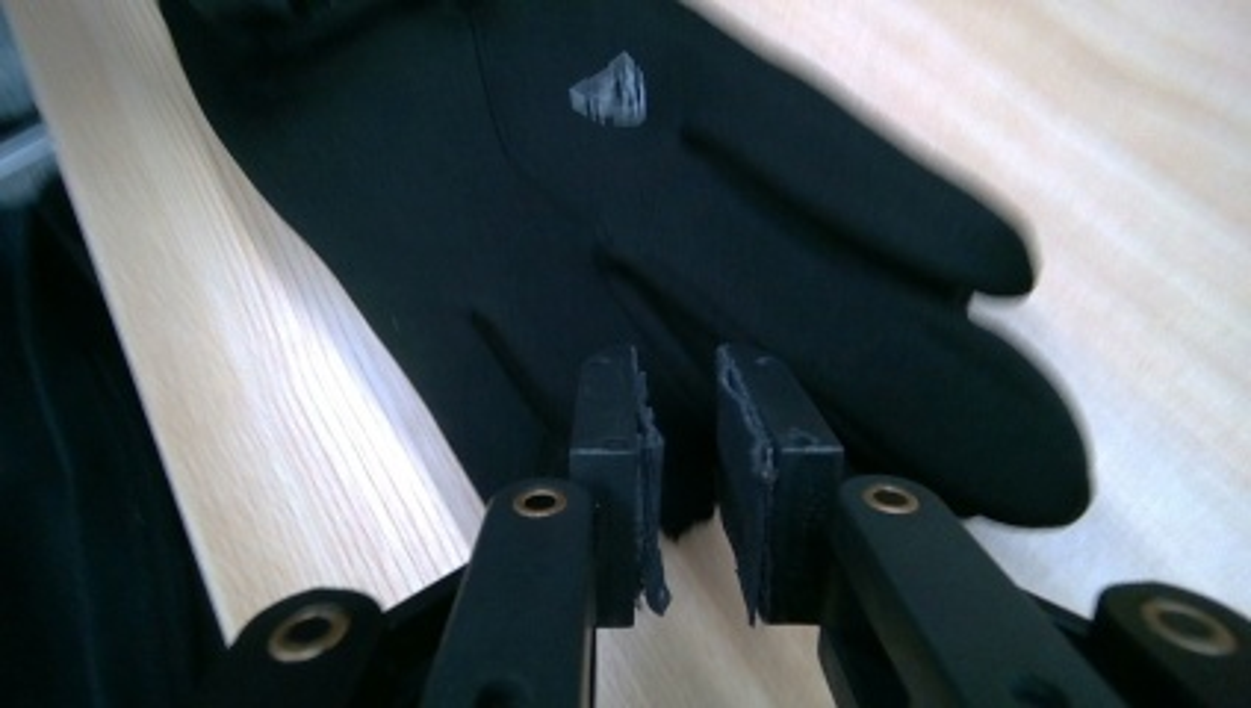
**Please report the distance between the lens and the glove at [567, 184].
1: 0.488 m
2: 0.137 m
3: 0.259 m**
2

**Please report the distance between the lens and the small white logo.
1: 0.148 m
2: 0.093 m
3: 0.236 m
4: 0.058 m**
1

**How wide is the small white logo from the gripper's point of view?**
0.018 m

